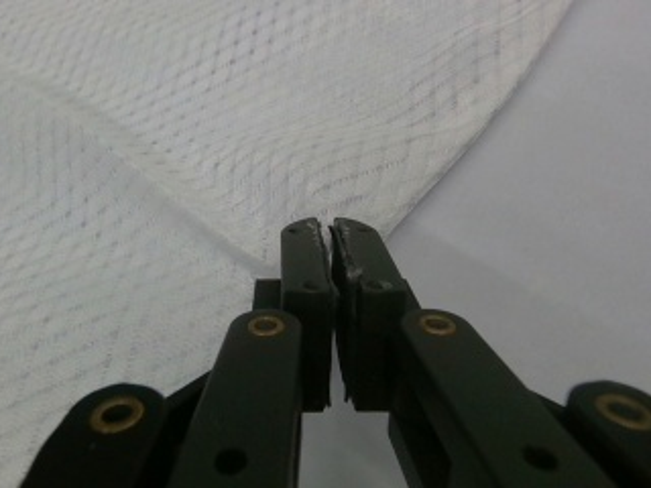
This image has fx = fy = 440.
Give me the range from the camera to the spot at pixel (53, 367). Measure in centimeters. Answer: 10.1 centimeters
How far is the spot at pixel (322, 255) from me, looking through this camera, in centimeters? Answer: 8.7 centimeters
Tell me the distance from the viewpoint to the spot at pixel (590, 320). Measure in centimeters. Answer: 11.2 centimeters
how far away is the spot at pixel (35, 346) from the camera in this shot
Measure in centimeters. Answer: 10.5 centimeters
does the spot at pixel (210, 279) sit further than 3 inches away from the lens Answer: yes
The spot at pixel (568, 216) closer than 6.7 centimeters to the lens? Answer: no
